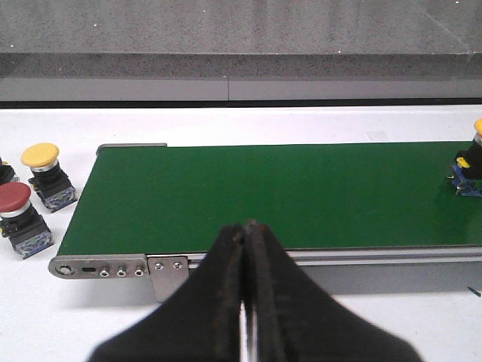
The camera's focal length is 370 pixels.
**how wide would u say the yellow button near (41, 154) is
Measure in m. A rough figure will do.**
Approximately 0.04 meters.

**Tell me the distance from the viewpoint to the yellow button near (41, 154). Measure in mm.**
It's roughly 402 millimeters from the lens.

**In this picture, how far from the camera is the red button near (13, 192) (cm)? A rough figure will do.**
Roughly 36 centimeters.

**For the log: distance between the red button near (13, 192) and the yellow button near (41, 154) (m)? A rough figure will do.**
Around 0.06 meters.

